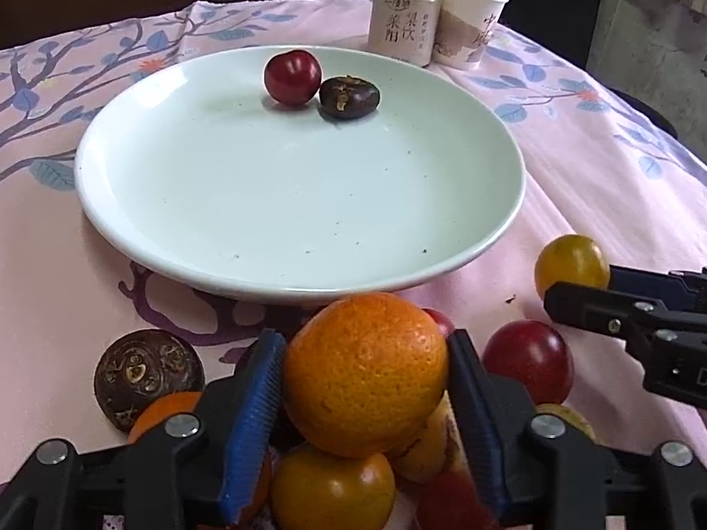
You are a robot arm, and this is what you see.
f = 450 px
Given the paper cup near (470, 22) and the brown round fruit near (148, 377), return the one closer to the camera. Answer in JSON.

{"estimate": "brown round fruit"}

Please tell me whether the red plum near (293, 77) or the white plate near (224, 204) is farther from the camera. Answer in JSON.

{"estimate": "red plum"}

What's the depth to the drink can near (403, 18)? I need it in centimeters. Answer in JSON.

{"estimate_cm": 38}

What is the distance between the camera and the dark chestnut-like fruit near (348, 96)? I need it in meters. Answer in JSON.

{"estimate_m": 0.29}

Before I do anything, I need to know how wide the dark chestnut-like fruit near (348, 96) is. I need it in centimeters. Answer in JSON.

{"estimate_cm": 4}

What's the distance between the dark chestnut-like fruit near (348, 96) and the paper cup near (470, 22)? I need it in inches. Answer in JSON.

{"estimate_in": 7}

